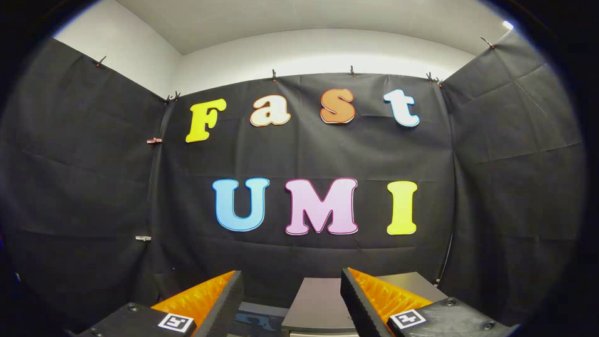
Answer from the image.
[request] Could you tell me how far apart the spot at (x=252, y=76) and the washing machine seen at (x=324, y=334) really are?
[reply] 170.5 cm
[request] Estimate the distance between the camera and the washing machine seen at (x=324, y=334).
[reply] 28.4 cm
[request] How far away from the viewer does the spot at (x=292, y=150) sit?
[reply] 109.3 cm
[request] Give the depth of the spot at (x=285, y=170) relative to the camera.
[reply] 106.2 cm
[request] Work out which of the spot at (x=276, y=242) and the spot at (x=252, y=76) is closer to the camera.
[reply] the spot at (x=276, y=242)
